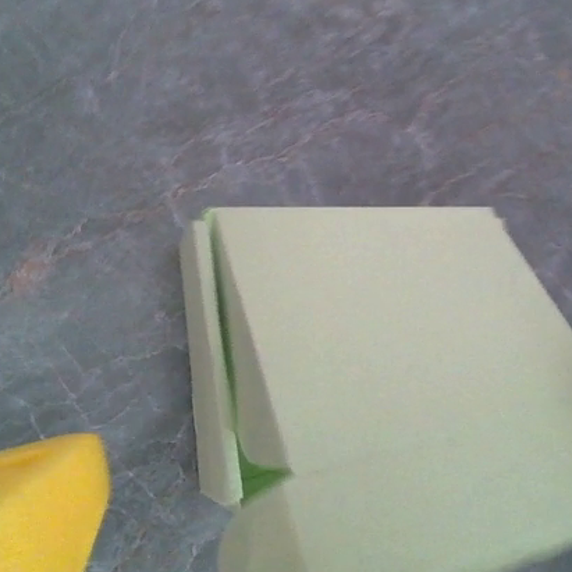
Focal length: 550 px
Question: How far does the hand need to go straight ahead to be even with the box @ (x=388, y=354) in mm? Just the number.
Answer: 85

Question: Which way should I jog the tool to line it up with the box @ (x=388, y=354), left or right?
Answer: right

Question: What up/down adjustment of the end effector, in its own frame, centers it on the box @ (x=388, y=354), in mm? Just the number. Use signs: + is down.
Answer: 45

